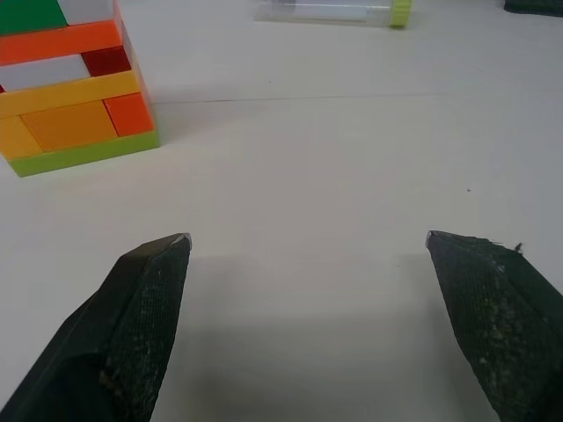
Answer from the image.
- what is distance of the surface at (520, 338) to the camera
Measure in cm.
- Close to 6.4cm.
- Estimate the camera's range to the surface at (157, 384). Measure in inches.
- Its depth is about 2.9in.
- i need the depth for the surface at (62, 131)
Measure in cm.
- Approximately 15.1cm.
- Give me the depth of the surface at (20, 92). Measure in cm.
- Its depth is about 13.7cm.
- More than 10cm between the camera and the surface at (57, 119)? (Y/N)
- Y.
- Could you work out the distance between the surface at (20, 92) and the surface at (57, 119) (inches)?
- Roughly 0.6in.
